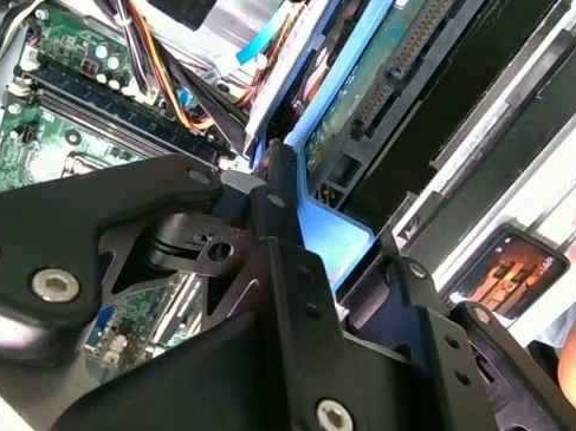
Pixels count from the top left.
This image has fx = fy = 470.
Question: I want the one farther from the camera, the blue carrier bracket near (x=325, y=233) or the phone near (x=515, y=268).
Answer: The phone

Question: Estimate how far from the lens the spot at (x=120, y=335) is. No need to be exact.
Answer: 415 millimeters

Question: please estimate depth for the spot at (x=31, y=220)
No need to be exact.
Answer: 74 millimeters

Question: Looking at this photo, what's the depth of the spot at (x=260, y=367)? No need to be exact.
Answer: 73 millimeters

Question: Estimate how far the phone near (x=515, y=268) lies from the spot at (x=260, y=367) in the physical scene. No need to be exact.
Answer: 401 millimeters

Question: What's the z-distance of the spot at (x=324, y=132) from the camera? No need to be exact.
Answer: 146 millimeters

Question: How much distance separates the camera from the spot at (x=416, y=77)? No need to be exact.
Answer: 129 millimeters

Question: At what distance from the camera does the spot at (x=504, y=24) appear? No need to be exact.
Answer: 122 millimeters

